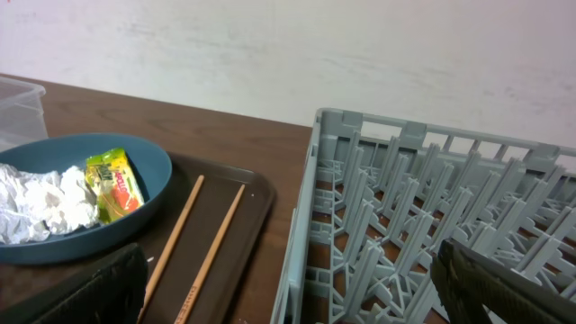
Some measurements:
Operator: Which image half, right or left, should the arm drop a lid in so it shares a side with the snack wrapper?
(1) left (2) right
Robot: 1
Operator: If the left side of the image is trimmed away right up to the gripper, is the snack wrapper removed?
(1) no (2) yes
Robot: 2
